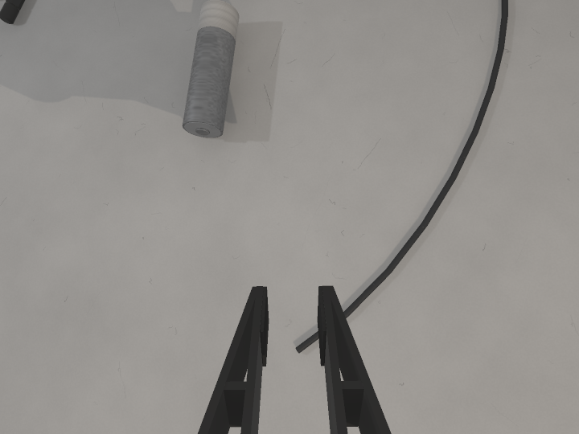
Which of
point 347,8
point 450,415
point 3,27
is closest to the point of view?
point 450,415

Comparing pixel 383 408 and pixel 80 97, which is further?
pixel 80 97

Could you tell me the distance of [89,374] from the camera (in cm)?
19.5

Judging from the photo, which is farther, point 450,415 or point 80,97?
point 80,97

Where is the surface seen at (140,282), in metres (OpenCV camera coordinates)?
(-0.077, 0.034, 0.201)

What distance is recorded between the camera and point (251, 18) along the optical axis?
225 mm

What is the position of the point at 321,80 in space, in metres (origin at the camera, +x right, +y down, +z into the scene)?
(0.017, -0.074, 0.211)

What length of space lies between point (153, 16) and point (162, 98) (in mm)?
56

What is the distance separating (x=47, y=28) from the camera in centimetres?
24.4

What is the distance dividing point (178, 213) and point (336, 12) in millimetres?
142

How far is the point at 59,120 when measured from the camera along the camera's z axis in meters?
0.23

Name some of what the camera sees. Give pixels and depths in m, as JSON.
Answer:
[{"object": "battery", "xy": [211, 70], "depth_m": 0.198}]

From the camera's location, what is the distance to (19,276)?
211 mm

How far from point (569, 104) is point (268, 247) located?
0.538 feet

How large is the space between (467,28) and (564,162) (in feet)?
0.28

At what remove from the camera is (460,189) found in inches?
7.43

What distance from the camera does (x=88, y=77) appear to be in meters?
0.23

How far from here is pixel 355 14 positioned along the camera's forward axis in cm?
21.6
